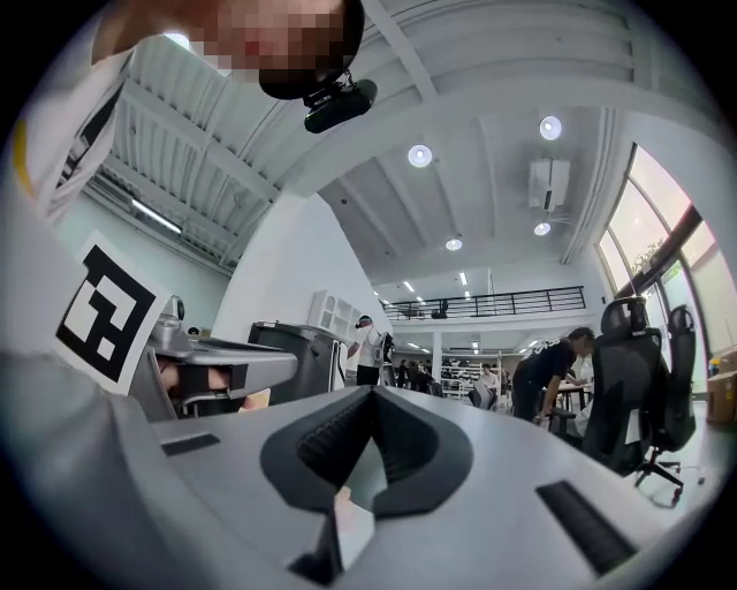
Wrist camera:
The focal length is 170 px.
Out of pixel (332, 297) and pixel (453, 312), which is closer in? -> Of pixel (332, 297) and pixel (453, 312), the one in front from the camera's view is pixel (332, 297).
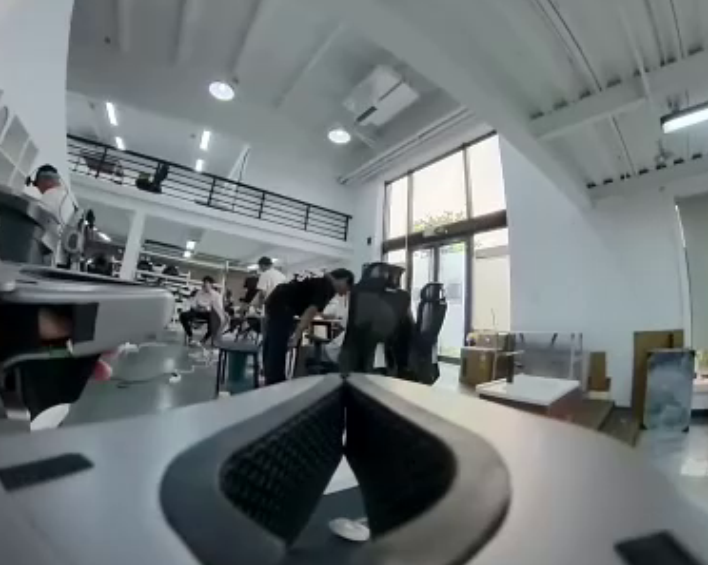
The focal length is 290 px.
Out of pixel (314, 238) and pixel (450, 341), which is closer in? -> Of pixel (314, 238) and pixel (450, 341), the one in front from the camera's view is pixel (450, 341).
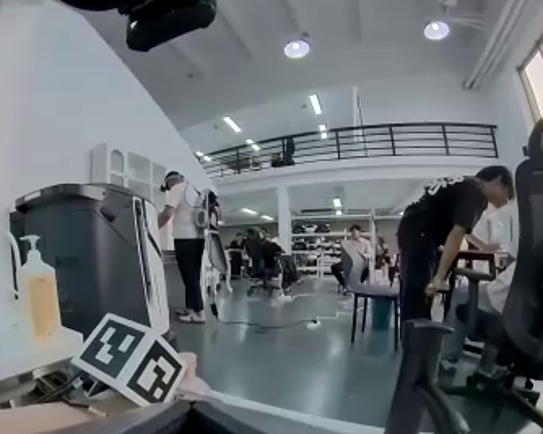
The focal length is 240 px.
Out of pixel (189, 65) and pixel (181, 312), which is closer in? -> Of pixel (189, 65) and pixel (181, 312), the one in front from the camera's view is pixel (181, 312).
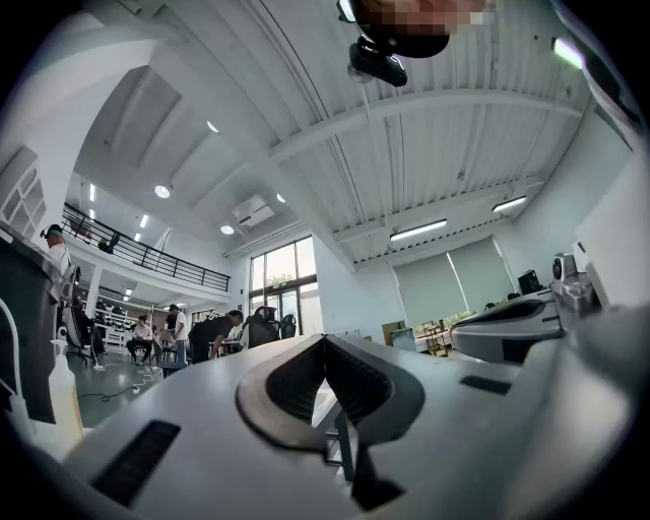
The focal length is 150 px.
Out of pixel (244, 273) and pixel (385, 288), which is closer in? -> Of pixel (244, 273) and pixel (385, 288), the one in front from the camera's view is pixel (385, 288).
